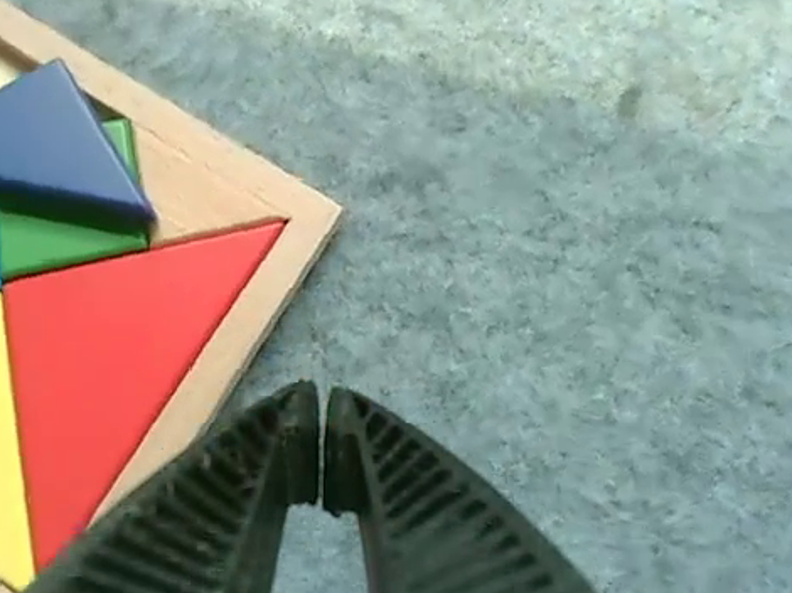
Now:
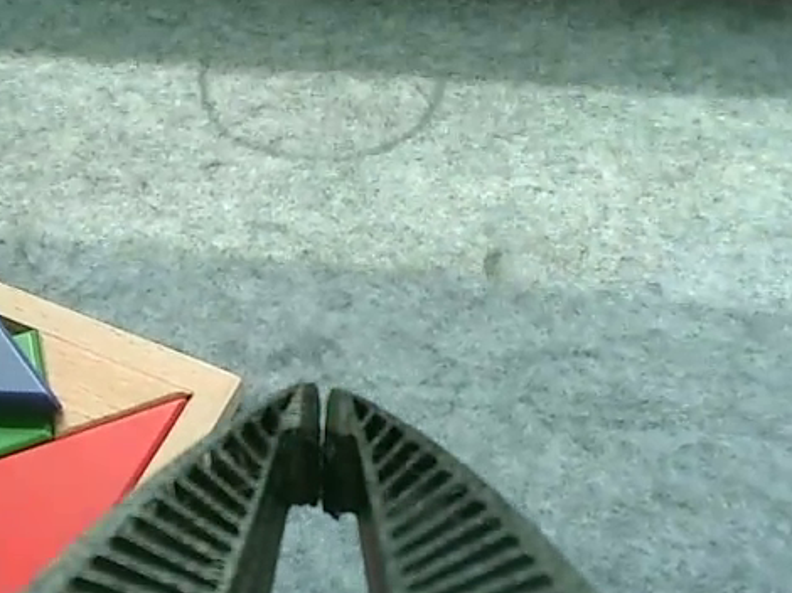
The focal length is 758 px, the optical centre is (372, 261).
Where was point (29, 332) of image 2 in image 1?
[121, 121]
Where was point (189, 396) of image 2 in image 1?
[286, 221]
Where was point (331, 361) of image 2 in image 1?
[434, 194]
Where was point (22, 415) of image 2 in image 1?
[117, 219]
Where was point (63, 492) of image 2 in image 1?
[161, 303]
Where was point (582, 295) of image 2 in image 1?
[718, 156]
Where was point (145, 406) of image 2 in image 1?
[241, 227]
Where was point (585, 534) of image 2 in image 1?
[666, 419]
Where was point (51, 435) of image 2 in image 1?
[146, 245]
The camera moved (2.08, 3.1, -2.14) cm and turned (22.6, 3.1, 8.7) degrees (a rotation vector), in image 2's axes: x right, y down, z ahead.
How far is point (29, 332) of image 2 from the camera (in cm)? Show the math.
In image 1: (121, 121)
Lens distortion: small
With the camera's turn undone = (121, 121) rotated by (-22.6, -3.1, -8.7) degrees = (74, 468)
Disparity in y = 468 − 332 = 136 px
Pixels from centre = 468 − 261 = 207 px
Depth = (focal length × move down − pixels from centre × move ahead) / disparity = (758 × 3.1 − 207 × (-2.14)) / 136 = (2349.8 − (-442.98)) / 136 = 2792.78 / 136 = 20.5 cm
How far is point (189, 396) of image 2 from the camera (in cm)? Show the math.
In image 1: (286, 221)
Lens distortion: small
With the camera's turn undone = (286, 221) rotated by (-22.6, -3.1, -8.7) degrees = (256, 549)
Disparity in y = 549 − 396 = 153 px
Pixels from centre = 549 − 261 = 288 px
Depth = (focal length × move down − pixels from centre × move ahead) / disparity = (758 × 3.1 − 288 × (-2.14)) / 153 = (2349.8 − (-616.32)) / 153 = 2966.12 / 153 = 19.4 cm
